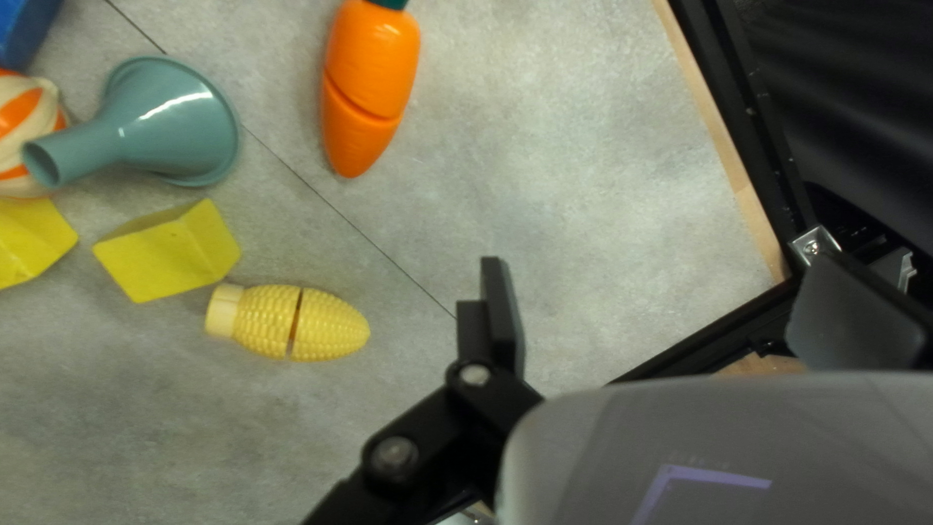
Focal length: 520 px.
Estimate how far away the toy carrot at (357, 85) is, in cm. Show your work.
True size ~ 3.2 cm
Opposite edges: (322, 80), (409, 93)
Apparent size = sqrt((409 - 322)**2 + (93 - 80)**2) = 88 px
Distance from the camera = focal length * true size / apparent size = 520 * 3.2 / 88 = 18.9 cm
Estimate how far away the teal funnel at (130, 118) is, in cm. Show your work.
True size ~ 4.2 cm
Opposite edges: (129, 59), (131, 166)
Apparent size = sqrt((131 - 129)**2 + (166 - 59)**2) = 107 px
Distance from the camera = focal length * true size / apparent size = 520 * 4.2 / 107 = 20.4 cm
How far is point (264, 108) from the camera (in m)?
0.22
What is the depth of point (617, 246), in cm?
28.7
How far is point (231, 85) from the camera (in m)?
0.21
